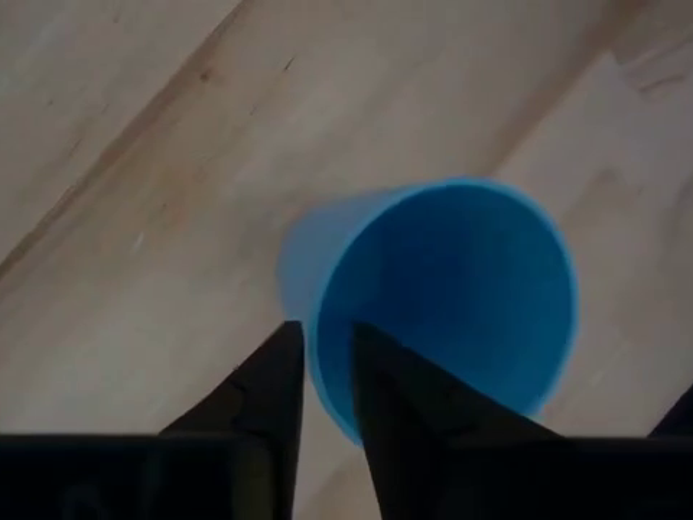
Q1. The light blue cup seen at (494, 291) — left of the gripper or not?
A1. no

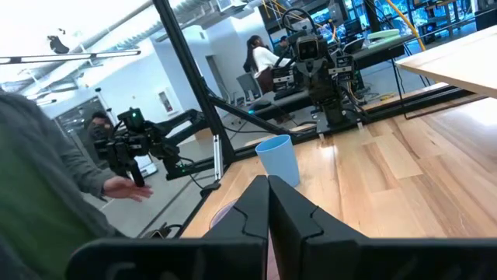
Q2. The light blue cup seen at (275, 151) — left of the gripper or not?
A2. no

